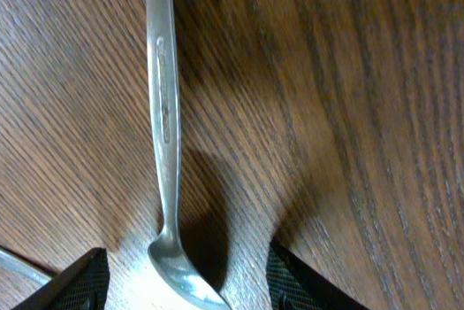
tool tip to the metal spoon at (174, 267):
0.8 cm
